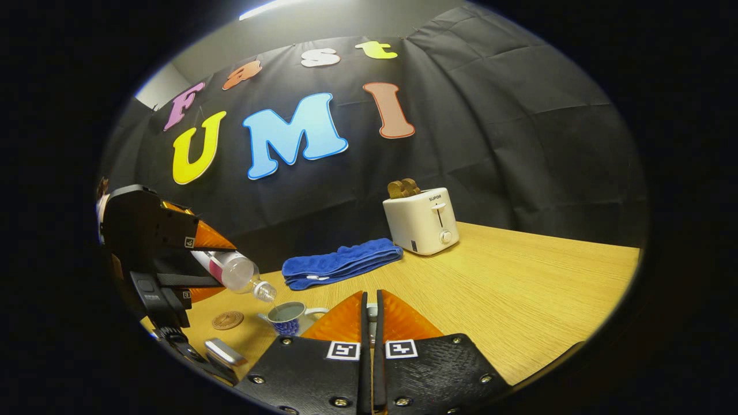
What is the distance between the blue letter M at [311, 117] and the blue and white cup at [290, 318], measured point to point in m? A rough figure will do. Around 0.70 meters, point to point.
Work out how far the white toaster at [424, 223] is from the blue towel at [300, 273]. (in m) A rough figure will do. roughly 0.34 meters
